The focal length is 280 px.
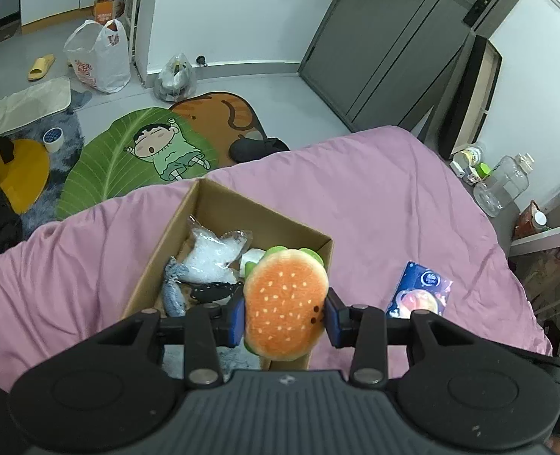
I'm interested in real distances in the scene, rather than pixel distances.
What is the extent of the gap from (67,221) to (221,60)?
1178 mm

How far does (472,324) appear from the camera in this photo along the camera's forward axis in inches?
15.58

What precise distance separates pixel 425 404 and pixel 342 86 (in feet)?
4.929

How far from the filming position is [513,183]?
57.3cm

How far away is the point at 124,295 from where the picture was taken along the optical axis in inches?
10.15

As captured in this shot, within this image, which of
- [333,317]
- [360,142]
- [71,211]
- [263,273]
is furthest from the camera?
[71,211]

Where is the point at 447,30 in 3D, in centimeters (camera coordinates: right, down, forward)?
(65.7, -78.2, 76.5)

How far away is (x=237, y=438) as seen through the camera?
0.041 meters

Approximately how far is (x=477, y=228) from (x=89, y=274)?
2.350 feet

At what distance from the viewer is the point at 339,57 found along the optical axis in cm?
123.8

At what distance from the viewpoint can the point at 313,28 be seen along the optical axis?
48.12 inches

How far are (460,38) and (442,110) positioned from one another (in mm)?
486

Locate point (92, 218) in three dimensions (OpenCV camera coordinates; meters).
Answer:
(-0.227, -0.011, 0.288)

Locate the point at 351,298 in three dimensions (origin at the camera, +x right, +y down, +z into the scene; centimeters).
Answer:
(9.2, 9.3, 35.3)

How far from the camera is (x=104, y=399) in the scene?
45mm

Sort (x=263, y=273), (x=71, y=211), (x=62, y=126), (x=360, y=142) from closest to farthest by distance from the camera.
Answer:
(x=263, y=273), (x=360, y=142), (x=71, y=211), (x=62, y=126)

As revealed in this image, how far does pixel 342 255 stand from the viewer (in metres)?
0.385

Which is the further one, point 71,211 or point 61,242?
point 71,211

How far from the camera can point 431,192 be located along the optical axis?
523 mm

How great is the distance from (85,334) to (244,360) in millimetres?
172

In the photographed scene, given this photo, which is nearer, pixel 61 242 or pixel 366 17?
pixel 61 242

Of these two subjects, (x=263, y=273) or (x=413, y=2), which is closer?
(x=263, y=273)

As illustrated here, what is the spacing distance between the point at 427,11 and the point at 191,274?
127.1 centimetres
